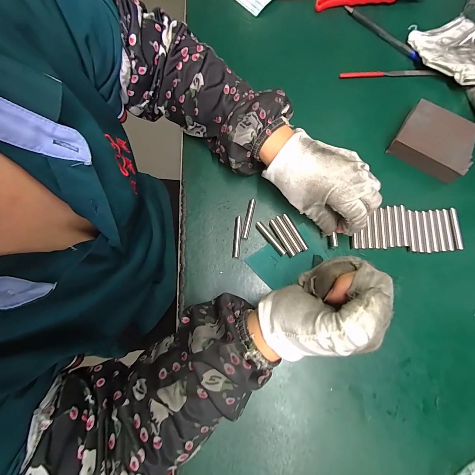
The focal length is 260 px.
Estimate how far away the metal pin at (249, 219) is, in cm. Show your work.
Edge pixels: (253, 198), (243, 239)
True span ≈ 4.9 cm
Span in the image = √((253 − 243)² + (239 − 198)²) = 42 px
Distance from the camera = focal length × true span ÷ span in the image = 260 × 4.9 ÷ 42 = 30.3 cm
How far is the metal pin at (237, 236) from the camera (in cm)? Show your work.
Edge pixels: (239, 215), (235, 258)
True span ≈ 4.9 cm
Span in the image = √((239 − 235)² + (258 − 215)²) = 43 px
Distance from the camera = focal length × true span ÷ span in the image = 260 × 4.9 ÷ 43 = 29.6 cm
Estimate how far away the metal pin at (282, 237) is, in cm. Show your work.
Edge pixels: (270, 220), (293, 256)
True span ≈ 4.8 cm
Span in the image = √((293 − 270)² + (256 − 220)²) = 43 px
Distance from the camera = focal length × true span ÷ span in the image = 260 × 4.8 ÷ 43 = 29.0 cm
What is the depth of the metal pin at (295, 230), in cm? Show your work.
Edge pixels: (283, 213), (306, 250)
True span ≈ 4.8 cm
Span in the image = √((306 − 283)² + (250 − 213)²) = 44 px
Distance from the camera = focal length × true span ÷ span in the image = 260 × 4.8 ÷ 44 = 28.4 cm
